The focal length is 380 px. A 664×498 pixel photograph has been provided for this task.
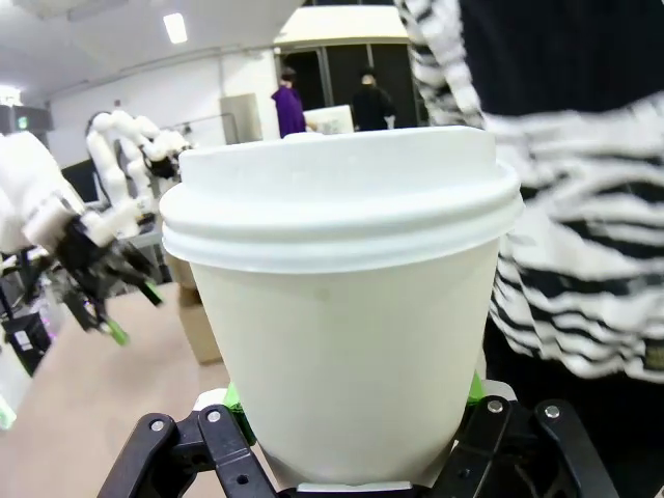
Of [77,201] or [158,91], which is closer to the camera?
[77,201]

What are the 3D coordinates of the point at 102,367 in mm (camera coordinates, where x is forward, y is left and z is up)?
(547, 395, -187)

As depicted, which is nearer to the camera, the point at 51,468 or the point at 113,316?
the point at 51,468

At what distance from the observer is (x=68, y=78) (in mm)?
4053

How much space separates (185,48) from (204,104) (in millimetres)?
1046

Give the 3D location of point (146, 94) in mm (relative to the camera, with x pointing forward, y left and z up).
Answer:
(5239, 3018, 2683)

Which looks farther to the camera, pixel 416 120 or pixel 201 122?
pixel 416 120

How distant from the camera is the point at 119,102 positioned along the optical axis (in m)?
5.124

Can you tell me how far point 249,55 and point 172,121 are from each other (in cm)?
168.3

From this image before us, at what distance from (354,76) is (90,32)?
446.2 centimetres

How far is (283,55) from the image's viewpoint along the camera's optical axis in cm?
570.3

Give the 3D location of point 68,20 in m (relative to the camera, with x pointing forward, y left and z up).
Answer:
(2.112, 2.197, 1.999)

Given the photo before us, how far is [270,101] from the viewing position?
5.882 meters

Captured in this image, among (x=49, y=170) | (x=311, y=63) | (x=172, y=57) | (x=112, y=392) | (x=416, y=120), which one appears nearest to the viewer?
(x=49, y=170)

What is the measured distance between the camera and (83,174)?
2445 millimetres

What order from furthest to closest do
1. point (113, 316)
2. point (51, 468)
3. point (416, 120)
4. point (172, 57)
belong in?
1. point (416, 120)
2. point (172, 57)
3. point (113, 316)
4. point (51, 468)

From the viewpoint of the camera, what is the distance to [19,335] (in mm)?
1479

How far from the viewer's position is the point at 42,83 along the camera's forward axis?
370.9cm

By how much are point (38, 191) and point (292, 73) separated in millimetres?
4250

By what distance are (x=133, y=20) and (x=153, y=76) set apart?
8.526 feet

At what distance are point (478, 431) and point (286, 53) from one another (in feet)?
21.903

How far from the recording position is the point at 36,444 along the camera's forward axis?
371 mm

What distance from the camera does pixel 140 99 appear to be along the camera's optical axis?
5.227 m
